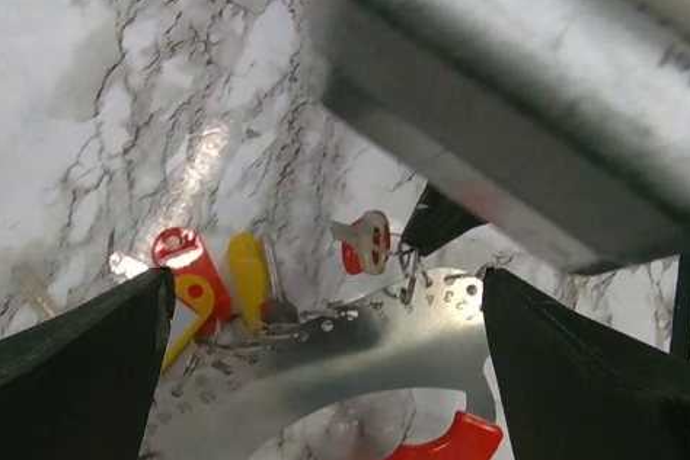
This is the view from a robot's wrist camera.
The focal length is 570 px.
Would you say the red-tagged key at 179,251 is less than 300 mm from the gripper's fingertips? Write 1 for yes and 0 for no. 1
